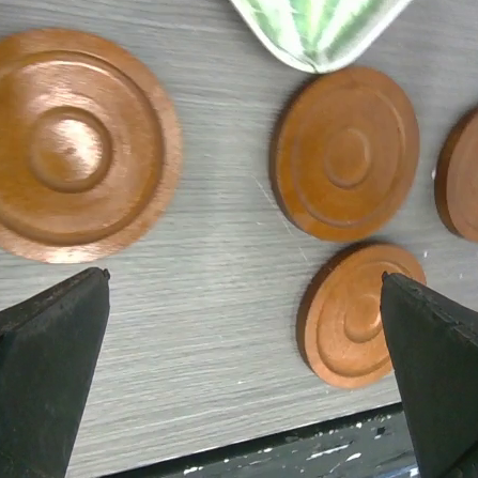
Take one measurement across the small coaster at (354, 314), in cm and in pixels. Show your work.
Real span ≈ 10.7 cm
Edges: (329, 383), (381, 242)
Apparent span = √((381 − 329)² + (383 − 242)²) = 150 px
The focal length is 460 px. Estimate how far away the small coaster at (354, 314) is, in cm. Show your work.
Depth = focal length × real span / apparent span = 460 × 10.7 / 150 = 32.8 cm
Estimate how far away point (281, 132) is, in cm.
26.4
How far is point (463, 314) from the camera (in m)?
0.101
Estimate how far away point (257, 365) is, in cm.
30.8
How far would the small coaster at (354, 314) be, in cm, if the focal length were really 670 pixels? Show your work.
Depth = focal length × real span / apparent span = 670 × 10.7 / 150 = 47.8 cm
